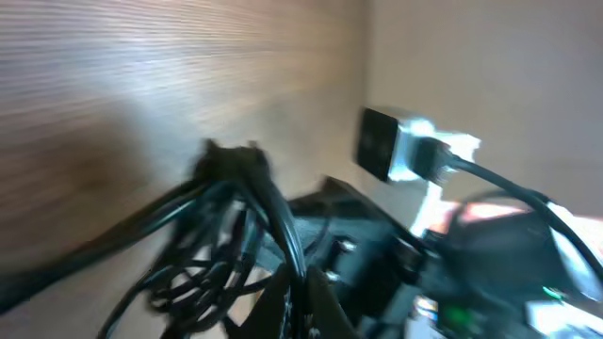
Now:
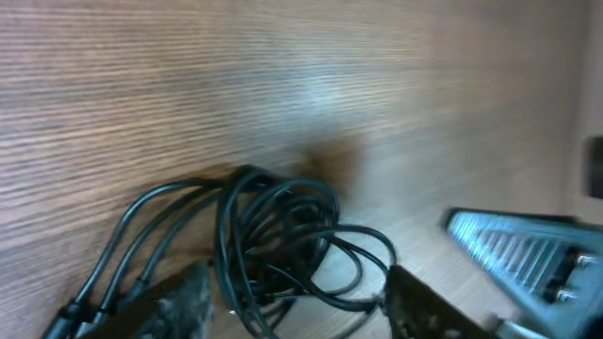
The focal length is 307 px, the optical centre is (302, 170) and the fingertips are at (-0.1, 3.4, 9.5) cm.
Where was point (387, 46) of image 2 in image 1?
[235, 28]
